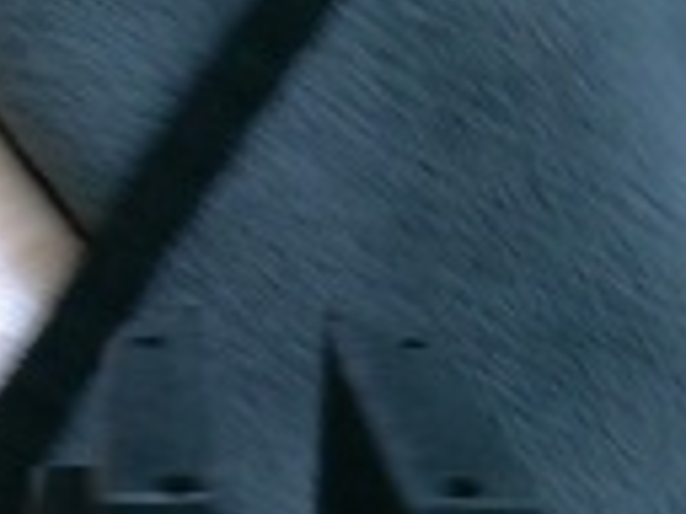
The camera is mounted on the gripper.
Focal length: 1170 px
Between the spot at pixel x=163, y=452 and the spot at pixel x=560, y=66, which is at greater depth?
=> the spot at pixel x=560, y=66
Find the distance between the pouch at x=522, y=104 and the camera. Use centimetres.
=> 15.7cm
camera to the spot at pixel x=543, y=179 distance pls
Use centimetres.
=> 15.0cm
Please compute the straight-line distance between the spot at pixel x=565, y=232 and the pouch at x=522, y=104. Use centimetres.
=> 2.0cm
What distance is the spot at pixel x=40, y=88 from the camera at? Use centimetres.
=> 15.2cm
